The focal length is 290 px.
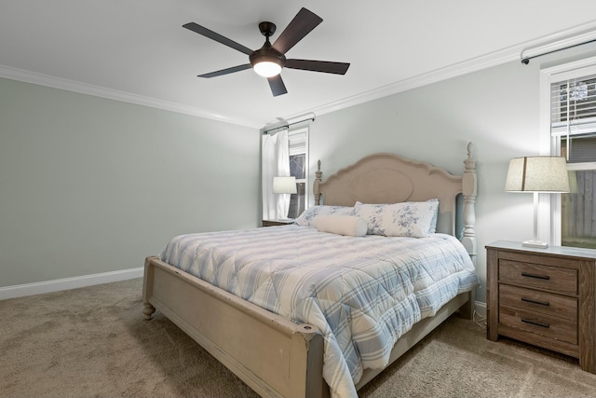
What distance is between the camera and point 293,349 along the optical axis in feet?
3.85

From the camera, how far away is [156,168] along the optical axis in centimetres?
398

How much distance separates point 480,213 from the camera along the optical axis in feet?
9.02

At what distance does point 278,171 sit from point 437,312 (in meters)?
3.29

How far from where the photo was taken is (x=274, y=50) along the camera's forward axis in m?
2.07

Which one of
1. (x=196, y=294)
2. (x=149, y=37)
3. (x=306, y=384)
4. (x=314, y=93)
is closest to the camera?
(x=306, y=384)

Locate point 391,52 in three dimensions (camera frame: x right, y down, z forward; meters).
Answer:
(0.84, -1.32, 2.61)

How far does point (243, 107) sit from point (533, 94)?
10.8 feet

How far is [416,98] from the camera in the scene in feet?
10.5

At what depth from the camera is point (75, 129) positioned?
3393 millimetres

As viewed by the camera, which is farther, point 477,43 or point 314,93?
point 314,93

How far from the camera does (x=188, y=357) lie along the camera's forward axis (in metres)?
1.90

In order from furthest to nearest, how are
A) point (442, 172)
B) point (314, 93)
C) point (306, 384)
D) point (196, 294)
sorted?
point (314, 93)
point (442, 172)
point (196, 294)
point (306, 384)

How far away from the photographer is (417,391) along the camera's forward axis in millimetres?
1576

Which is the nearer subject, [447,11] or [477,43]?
[447,11]

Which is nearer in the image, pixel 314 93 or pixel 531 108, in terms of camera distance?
pixel 531 108

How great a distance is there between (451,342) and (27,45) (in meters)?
4.24

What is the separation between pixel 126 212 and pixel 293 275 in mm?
3213

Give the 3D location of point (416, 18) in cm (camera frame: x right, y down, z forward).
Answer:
(86, -131, 211)

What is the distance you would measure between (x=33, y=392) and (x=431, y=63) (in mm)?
3815

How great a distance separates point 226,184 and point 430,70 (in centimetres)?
323

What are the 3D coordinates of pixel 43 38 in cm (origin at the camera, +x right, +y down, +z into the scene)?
(-212, -133, 241)

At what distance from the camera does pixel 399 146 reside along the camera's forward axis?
3.36 m
